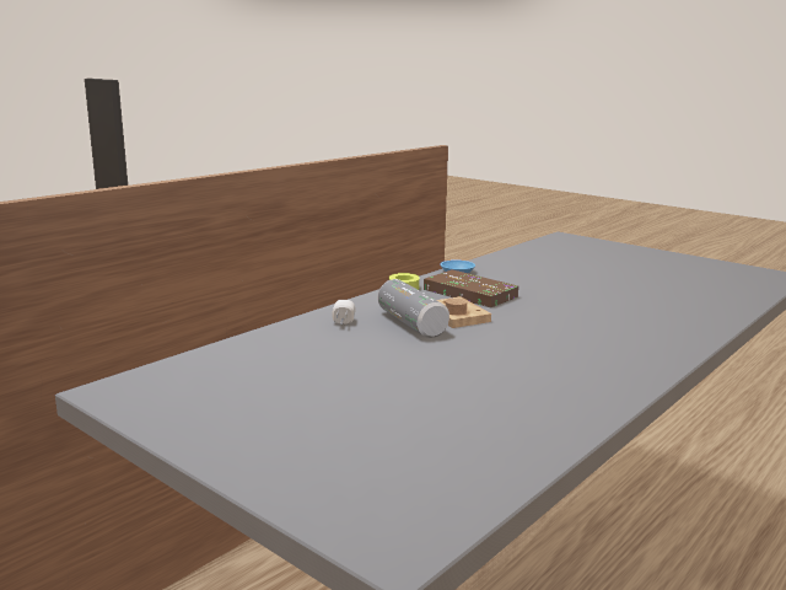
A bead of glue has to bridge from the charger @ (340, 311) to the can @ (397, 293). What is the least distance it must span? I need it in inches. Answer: 1.7
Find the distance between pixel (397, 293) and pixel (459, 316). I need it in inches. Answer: 3.9
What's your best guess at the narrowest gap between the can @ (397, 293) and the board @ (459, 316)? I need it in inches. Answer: 0.8
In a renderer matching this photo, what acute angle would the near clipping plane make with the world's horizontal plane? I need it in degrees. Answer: 72
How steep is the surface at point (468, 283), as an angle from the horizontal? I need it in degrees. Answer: 1
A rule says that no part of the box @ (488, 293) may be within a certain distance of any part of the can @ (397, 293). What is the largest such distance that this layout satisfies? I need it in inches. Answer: 3.9
